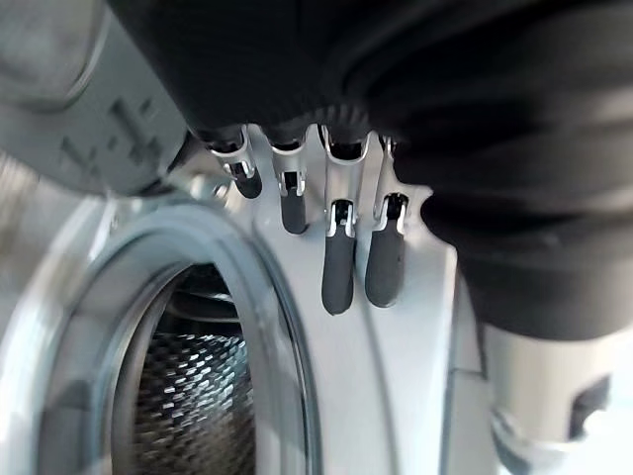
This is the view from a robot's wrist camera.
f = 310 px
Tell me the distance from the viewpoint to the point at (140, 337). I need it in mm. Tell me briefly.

Seen from the camera, the point at (140, 337) lies at a depth of 418 millimeters.

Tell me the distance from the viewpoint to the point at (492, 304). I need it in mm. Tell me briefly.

Seen from the camera, the point at (492, 304) lies at a depth of 75 millimeters.

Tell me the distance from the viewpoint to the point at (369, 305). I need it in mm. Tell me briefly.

Seen from the camera, the point at (369, 305) lies at a depth of 165 millimeters.

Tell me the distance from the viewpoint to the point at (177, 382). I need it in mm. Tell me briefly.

Seen from the camera, the point at (177, 382) lies at a depth of 458 millimeters.

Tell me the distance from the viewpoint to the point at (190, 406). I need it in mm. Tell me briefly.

Seen from the camera, the point at (190, 406) lies at a depth of 456 millimeters.

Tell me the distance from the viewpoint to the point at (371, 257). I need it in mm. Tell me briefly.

Seen from the camera, the point at (371, 257) lies at a depth of 158 millimeters.

